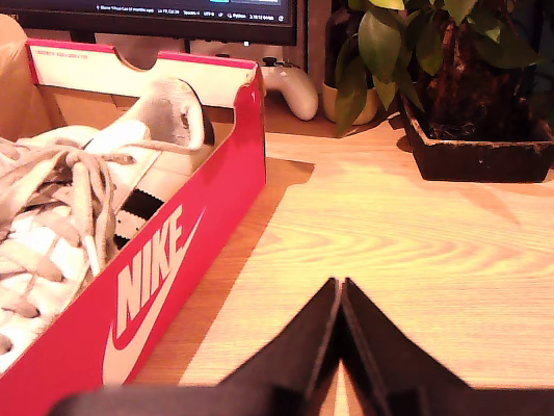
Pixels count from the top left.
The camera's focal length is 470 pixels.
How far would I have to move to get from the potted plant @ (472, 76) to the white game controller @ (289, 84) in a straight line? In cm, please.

20.4

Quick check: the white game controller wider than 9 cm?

No.

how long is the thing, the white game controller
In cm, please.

7.3

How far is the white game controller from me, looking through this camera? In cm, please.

54.6

